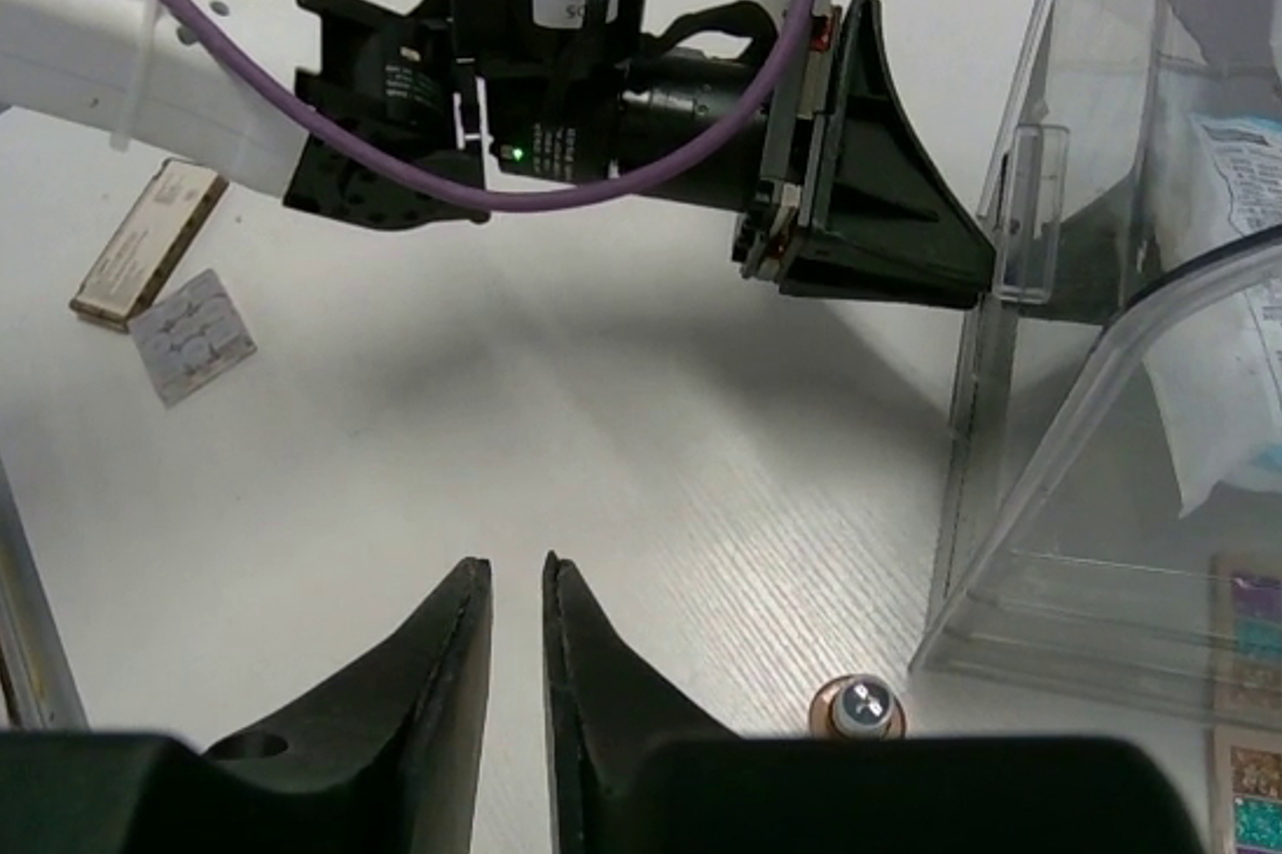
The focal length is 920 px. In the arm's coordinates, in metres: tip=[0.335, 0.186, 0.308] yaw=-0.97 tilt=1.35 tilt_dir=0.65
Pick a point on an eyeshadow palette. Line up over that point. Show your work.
Eyeshadow palette: pixel (1259, 600)
Going straight down, the gripper lands at: (675, 804)
Gap right in the picture ≈ 0.195 m
Gap up in the picture ≈ 0.042 m
Picture right, in the arm's axes = (cos(yaw), sin(yaw)) = (cos(-0.97), sin(-0.97)) = (0.565, -0.825)
Picture up, in the arm's axes = (-sin(yaw), cos(yaw)) = (0.825, 0.565)
Move = gap right * picture right + gap up * picture up = 0.195 * (0.565, -0.825) + 0.042 * (0.825, 0.565) = (0.145, -0.137) m
New position = tip + move = (0.335, 0.186) + (0.145, -0.137) = (0.480, 0.049) m
Distance to move = sqrt(0.145^2 + (-0.137)^2) = 0.199 m
Lined up before moving (within 0.02 m)? 0.199 >= 0.02, so no
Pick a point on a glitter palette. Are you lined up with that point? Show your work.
Glitter palette: pixel (1259, 768)
Going straight down, the gripper lands at: (675, 804)
Gap right in the picture ≈ 0.233 m
Gap up in the picture ≈ 0.008 m
Picture right, in the arm's axes = (cos(yaw), sin(yaw)) = (cos(-0.97), sin(-0.97)) = (0.565, -0.825)
Picture up, in the arm's axes = (-sin(yaw), cos(yaw)) = (0.825, 0.565)
Move = gap right * picture right + gap up * picture up = 0.233 * (0.565, -0.825) + 0.008 * (0.825, 0.565) = (0.138, -0.188) m
New position = tip + move = (0.335, 0.186) + (0.138, -0.188) = (0.473, -0.002) m
Distance to move = sqrt(0.138^2 + (-0.188)^2) = 0.233 m
Lined up (within 0.02 m)? 0.233 >= 0.02, so no
